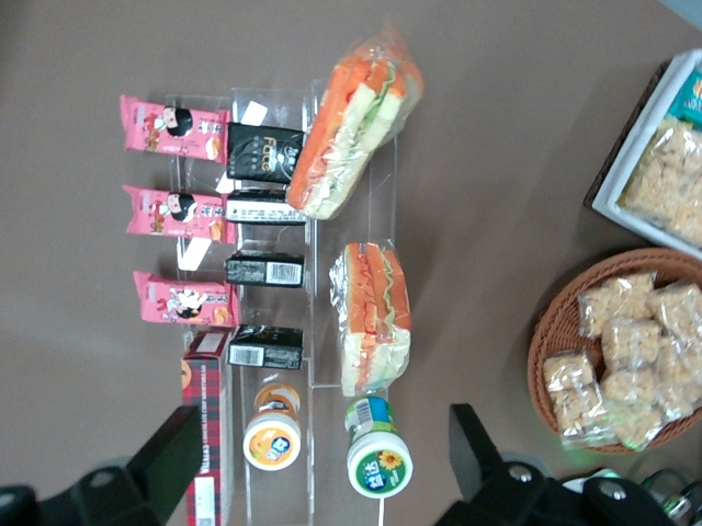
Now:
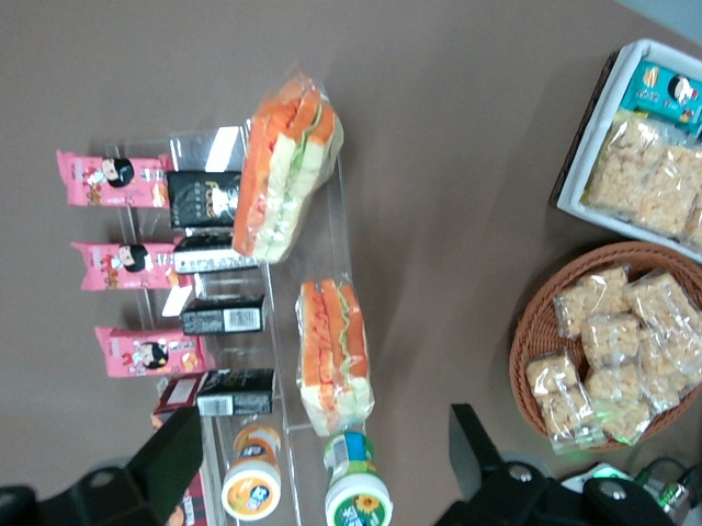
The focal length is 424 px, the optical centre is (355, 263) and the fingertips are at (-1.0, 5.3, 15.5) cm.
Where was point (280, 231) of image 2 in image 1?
[337, 187]
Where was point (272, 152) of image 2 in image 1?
[349, 101]
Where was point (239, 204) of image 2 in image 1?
[304, 153]
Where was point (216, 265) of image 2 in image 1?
[266, 217]
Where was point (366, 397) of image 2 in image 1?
[404, 353]
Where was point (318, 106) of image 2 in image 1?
[389, 68]
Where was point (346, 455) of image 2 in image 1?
[369, 415]
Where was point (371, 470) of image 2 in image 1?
[394, 431]
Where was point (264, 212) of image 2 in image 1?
[327, 163]
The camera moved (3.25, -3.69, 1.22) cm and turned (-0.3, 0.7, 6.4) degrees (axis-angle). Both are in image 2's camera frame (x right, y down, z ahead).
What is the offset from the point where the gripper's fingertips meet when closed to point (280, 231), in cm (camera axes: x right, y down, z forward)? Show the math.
In image 1: (337, 187)
Lens distortion: small
With the camera's turn undone = (337, 187) rotated by (0.3, -0.7, -6.4) degrees = (323, 187)
Disparity in y = 187 − 231 = -44 px
Pixels from centre = 187 − 263 = -76 px
Depth = (focal length × move down − pixels from centre × move ahead) ÷ disparity = (424 × (-3.69) − (-76) × 1.22) ÷ (-44) = (-1564.56 − (-92.72)) ÷ (-44) = -1471.84 ÷ (-44) = 33.5 cm
Right of the camera = (x − centre x) × depth ÷ focal length = (280 − 355) × 33.5 ÷ 424 = -5.9 cm
Down from the camera = (y − centre y) × depth ÷ focal length = (231 − 263) × 33.5 ÷ 424 = -2.5 cm
From the fingertips = (right, down, depth) − fingertips = (-5.9, -2.5, 33.5) − (-1.0, 5.3, 15.5) = (-4.9, -7.8, 18.0) cm
Between the fingers? no
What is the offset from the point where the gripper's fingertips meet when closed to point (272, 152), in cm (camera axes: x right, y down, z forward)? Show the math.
In image 1: (349, 101)
Lens distortion: small
With the camera's turn undone = (349, 101) rotated by (0.3, -0.7, -6.4) degrees = (326, 100)
Disparity in x = 326 − 272 = 54 px
Pixels from centre = 326 − 355 = -29 px
Depth = (focal length × move right − pixels from centre × move ahead) ÷ disparity = (424 × 3.25 − (-29) × 1.22) ÷ 54 = (1378 − (-35.38)) ÷ 54 = 1413.38 ÷ 54 = 26.2 cm
Right of the camera = (x − centre x) × depth ÷ focal length = (272 − 355) × 26.2 ÷ 424 = -5.1 cm
Down from the camera = (y − centre y) × depth ÷ focal length = (152 − 263) × 26.2 ÷ 424 = -6.9 cm
From the fingertips = (right, down, depth) − fingertips = (-5.1, -6.9, 26.2) − (-1.0, 5.3, 15.5) = (-4.1, -12.2, 10.7) cm
Between the fingers? no
